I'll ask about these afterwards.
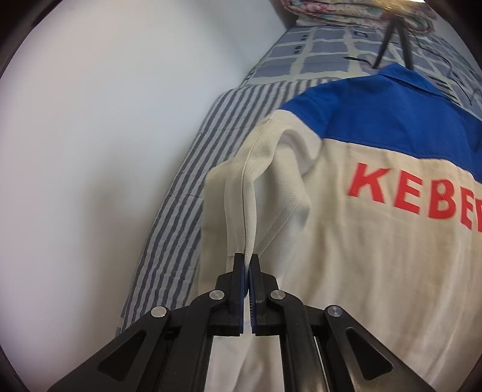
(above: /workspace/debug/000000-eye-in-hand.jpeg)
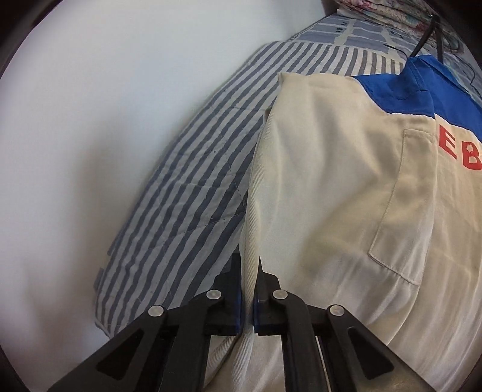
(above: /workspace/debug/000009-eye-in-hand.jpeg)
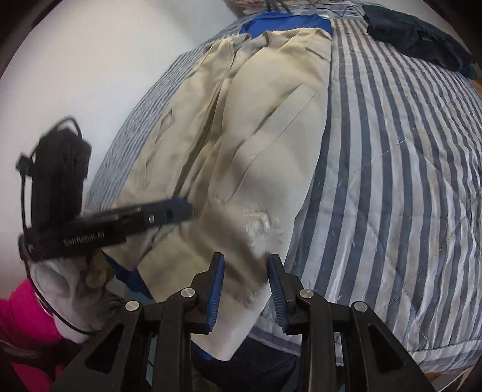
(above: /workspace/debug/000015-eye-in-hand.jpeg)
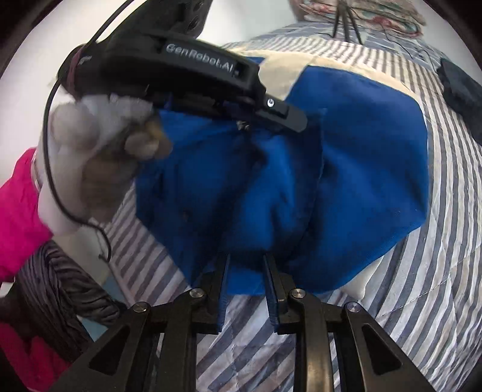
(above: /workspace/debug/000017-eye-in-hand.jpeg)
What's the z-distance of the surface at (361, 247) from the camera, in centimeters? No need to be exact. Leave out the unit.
9

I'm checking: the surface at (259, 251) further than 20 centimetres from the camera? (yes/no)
no

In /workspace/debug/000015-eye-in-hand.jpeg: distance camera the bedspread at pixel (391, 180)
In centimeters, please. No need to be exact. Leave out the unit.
13

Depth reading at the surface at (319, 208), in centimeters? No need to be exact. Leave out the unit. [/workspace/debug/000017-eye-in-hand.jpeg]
11

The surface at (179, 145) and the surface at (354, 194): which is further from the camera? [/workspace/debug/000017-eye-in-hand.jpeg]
surface at (179, 145)

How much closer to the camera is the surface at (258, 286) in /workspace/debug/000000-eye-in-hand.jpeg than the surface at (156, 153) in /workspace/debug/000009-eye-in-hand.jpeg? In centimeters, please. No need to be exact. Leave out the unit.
20

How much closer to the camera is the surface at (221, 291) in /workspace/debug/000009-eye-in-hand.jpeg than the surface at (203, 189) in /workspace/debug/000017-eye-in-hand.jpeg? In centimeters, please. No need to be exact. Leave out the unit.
6

